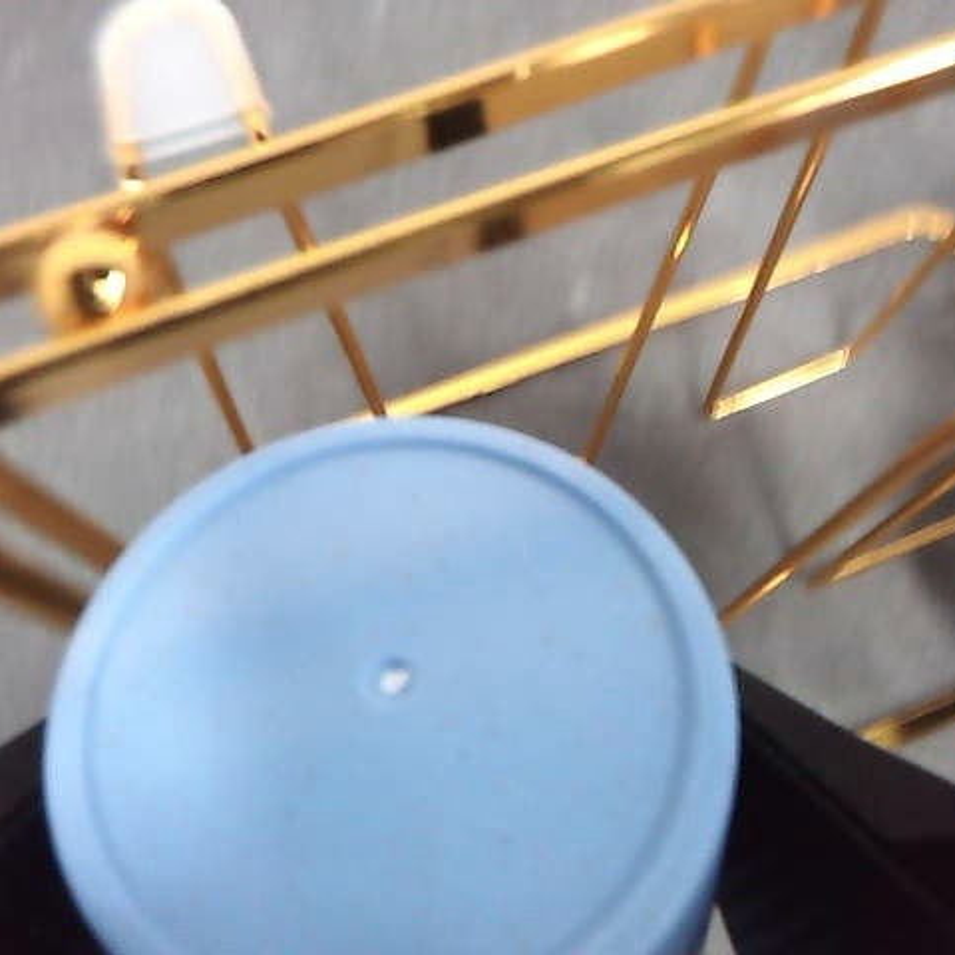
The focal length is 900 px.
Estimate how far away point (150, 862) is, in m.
0.081
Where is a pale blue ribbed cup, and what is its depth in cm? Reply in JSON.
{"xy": [396, 695], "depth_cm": 8.9}
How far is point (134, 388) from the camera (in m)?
0.275
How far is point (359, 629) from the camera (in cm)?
9.3
